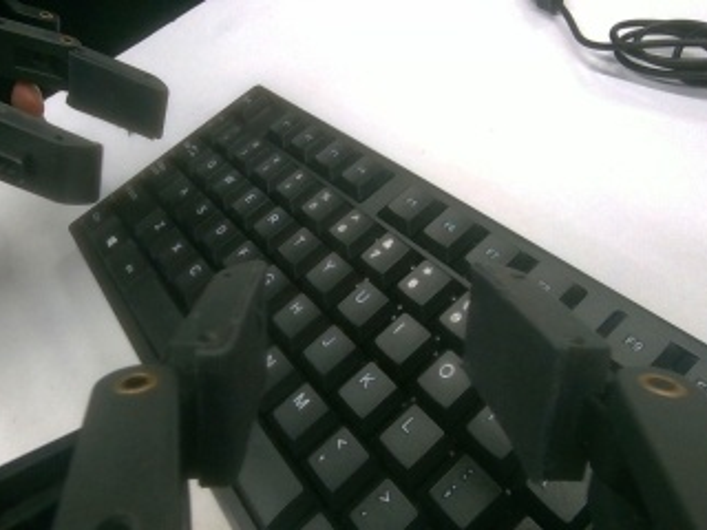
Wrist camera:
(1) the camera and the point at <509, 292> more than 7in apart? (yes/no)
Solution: No
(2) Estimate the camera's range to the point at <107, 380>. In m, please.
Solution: 0.07m
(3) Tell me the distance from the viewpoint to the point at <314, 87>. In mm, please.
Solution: 284mm
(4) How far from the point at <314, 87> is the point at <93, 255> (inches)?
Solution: 6in
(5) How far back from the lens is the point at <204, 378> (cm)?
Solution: 7cm
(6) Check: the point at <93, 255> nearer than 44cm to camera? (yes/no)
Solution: Yes
